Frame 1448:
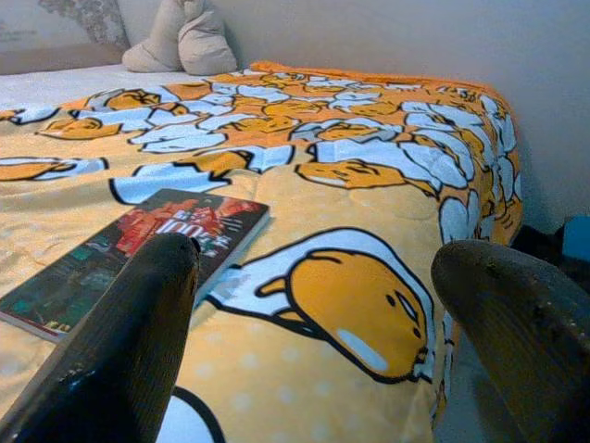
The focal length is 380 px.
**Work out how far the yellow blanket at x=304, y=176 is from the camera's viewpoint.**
Approximately 486 mm

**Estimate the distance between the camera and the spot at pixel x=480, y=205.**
Approximately 669 mm

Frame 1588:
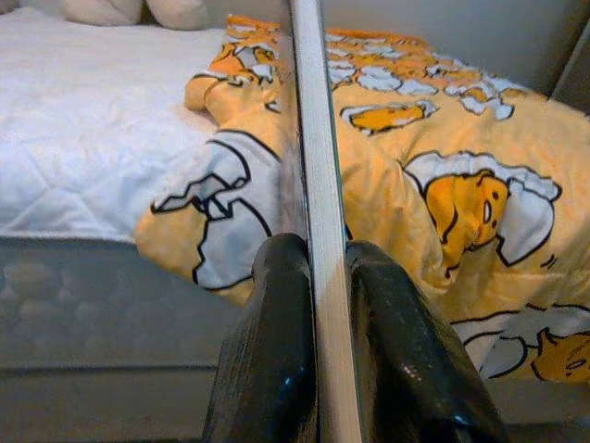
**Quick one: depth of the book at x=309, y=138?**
Approximately 102 mm

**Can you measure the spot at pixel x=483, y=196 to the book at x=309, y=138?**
Approximately 458 mm

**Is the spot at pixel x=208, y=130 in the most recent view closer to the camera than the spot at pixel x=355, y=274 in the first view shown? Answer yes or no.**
No

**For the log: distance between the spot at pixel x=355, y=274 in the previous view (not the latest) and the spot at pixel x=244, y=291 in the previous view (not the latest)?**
Approximately 99 mm

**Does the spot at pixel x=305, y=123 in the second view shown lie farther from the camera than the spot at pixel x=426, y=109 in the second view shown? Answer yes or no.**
No

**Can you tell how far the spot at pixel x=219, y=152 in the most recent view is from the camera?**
Approximately 468 mm

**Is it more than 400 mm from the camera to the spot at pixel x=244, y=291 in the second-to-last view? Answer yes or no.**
No

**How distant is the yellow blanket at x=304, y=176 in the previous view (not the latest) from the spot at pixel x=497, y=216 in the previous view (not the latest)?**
Approximately 653 mm

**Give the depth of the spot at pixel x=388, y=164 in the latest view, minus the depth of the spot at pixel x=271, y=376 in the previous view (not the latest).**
240 mm

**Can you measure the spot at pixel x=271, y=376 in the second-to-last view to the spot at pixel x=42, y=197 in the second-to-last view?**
Approximately 353 mm

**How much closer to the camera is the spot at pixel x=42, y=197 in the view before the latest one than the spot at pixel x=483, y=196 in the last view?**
67 mm

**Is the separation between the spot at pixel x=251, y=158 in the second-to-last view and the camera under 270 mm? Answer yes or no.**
No

